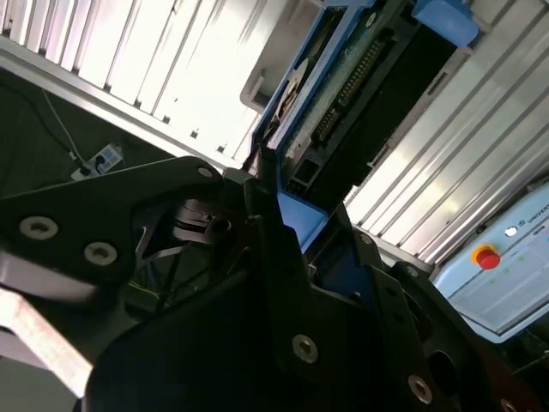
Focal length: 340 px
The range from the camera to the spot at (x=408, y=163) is 47.8 cm.
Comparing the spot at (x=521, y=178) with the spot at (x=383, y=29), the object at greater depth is the spot at (x=521, y=178).
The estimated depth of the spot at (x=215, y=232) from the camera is 10.9 cm.
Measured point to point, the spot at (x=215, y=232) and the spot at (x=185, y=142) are 37.4 cm apart.
